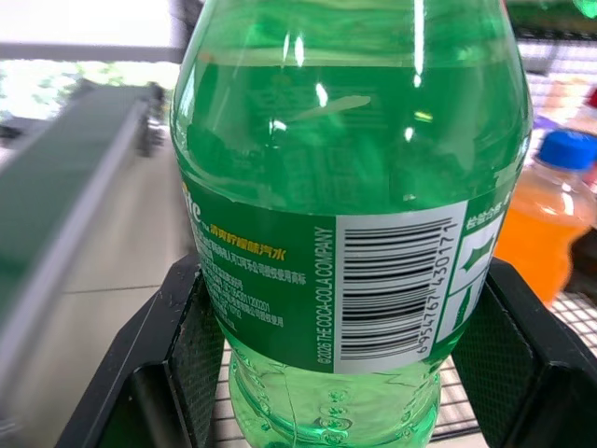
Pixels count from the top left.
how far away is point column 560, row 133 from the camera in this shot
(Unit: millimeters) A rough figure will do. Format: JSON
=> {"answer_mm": 212}
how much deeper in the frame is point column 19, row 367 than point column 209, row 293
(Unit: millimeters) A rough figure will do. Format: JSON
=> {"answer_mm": 102}
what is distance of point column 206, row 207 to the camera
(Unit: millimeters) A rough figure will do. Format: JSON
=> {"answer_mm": 57}
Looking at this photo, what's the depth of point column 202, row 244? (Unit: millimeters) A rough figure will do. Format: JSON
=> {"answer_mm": 63}
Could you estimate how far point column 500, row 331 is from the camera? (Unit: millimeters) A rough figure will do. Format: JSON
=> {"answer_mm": 66}
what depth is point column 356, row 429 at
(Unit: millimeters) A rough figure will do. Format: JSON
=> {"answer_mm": 76}
